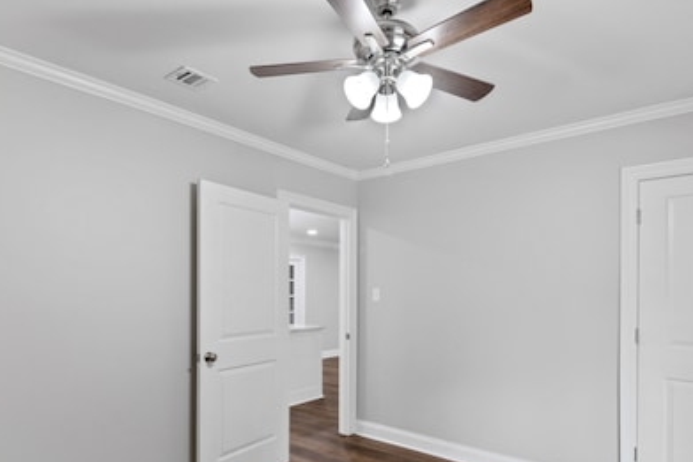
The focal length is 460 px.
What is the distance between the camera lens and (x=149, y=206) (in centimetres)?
276

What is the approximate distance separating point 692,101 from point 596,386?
5.92 feet

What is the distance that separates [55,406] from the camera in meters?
2.26

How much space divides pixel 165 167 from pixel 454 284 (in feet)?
7.42

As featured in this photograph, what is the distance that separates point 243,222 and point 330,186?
1122mm

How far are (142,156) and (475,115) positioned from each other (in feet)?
6.78

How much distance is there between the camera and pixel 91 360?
2.42 metres

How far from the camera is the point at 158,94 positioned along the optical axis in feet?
8.99

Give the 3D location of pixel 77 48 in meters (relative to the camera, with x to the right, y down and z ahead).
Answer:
(-1.26, -0.85, 2.23)

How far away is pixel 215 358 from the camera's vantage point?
113 inches

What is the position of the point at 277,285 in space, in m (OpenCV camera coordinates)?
(-0.52, 0.42, 3.42)

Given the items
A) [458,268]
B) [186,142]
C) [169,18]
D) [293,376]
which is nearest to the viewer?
[169,18]

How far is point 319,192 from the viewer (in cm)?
396

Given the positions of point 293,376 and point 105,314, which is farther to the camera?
point 293,376

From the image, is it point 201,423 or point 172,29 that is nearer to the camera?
point 172,29

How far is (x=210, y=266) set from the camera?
290cm

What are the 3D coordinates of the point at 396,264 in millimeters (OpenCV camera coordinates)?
(431, 307, 4003)

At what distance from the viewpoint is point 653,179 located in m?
2.83

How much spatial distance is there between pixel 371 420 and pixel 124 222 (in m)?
2.67

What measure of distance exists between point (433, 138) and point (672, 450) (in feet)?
8.17

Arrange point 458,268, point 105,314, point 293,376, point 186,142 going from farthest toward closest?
point 293,376, point 458,268, point 186,142, point 105,314

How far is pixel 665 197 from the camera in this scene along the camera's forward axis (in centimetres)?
278

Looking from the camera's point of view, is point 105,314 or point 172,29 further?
point 105,314
